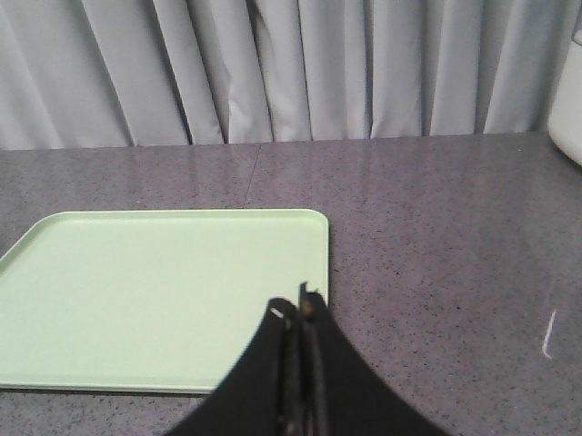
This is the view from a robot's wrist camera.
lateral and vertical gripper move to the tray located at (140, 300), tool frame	0.16 metres left, 0.18 metres down
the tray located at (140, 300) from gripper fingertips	0.38 metres
